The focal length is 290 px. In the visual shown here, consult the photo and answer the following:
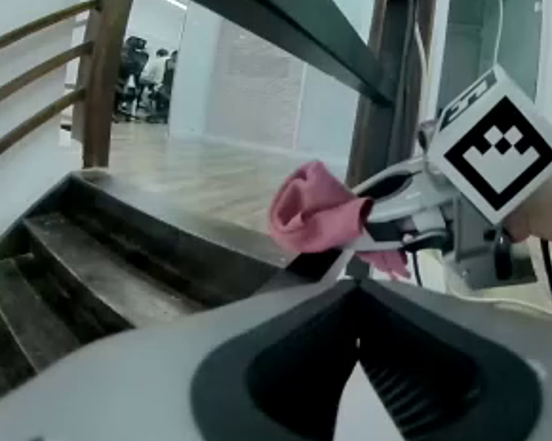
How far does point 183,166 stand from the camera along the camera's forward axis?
5.332 ft

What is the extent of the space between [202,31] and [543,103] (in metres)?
3.299

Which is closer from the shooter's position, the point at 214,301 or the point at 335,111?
the point at 214,301

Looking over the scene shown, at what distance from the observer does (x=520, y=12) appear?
4.510ft

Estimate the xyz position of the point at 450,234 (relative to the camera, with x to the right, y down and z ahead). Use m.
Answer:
(0.119, 0.015, 0.180)

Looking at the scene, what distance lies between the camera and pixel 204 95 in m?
2.971

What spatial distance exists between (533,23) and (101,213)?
308.0 centimetres

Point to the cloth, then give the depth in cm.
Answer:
[316,211], 22.8 cm

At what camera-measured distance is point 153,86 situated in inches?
157.41

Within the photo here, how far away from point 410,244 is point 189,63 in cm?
310.7

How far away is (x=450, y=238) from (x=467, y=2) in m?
2.713

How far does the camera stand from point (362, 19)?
2030mm

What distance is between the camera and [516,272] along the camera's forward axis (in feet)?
0.566

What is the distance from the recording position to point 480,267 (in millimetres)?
184

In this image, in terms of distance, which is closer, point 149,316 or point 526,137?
point 526,137

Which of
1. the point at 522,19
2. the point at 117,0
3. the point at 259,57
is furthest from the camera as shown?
the point at 259,57

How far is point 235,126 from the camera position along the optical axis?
291.4cm

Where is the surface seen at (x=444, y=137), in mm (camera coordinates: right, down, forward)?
(91, -43, 135)
